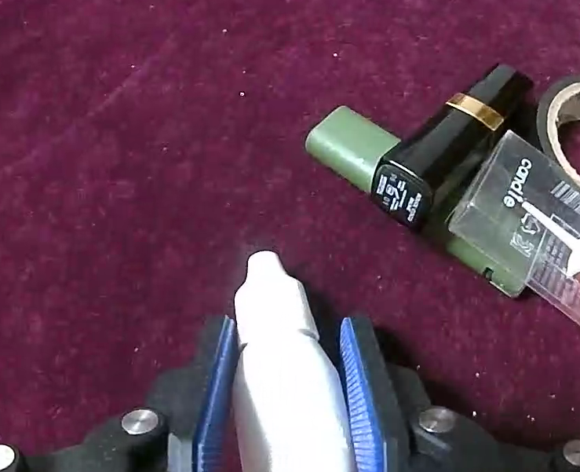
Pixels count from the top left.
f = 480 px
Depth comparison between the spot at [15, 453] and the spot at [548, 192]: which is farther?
the spot at [548, 192]

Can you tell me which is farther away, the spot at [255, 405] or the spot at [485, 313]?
the spot at [485, 313]

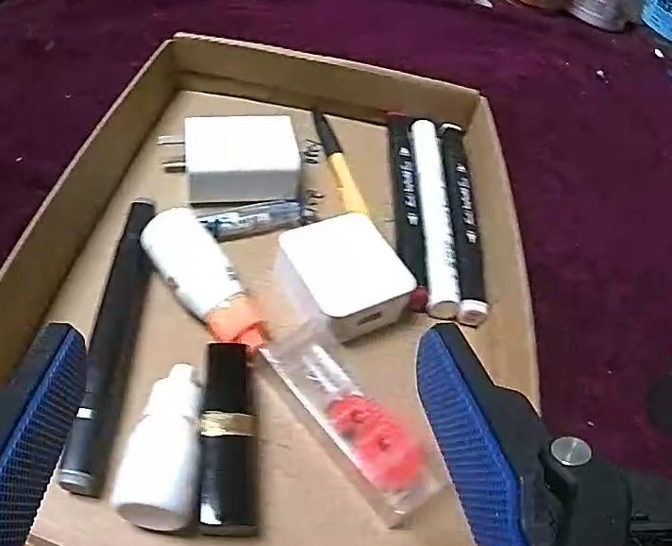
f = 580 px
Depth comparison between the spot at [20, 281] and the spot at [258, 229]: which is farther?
the spot at [258, 229]

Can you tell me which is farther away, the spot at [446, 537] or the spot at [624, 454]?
the spot at [624, 454]

